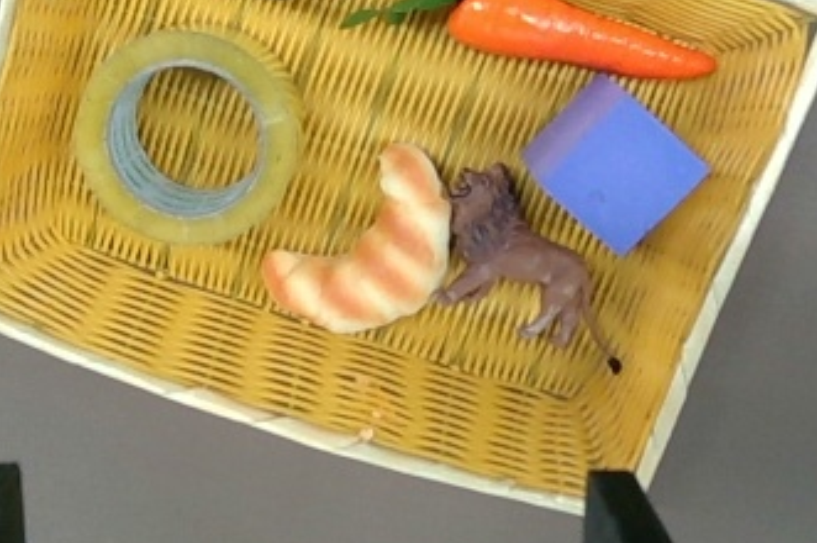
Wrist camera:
With pixel x growing to the right, is the x of the tape minus the x of the toy carrot positive or negative? -> negative
Always grabbing the leftmost remaining item in view, which of the croissant or the toy carrot gets picked second? -> the toy carrot
Always grabbing the rightmost remaining item in view, which of the tape or the croissant gets picked second? -> the tape
Printing this photo line by line beginning at the top, would the croissant start printing later than the toy carrot? -> yes
Suppose a fan blew on the purple block seen at (603, 159) from the side that faces away from the centre of the picture. Which way would it get pushed, left or right? -> left
Scanning upward from the bottom edge of the image, which of the toy carrot or the croissant do you hit last? -> the toy carrot
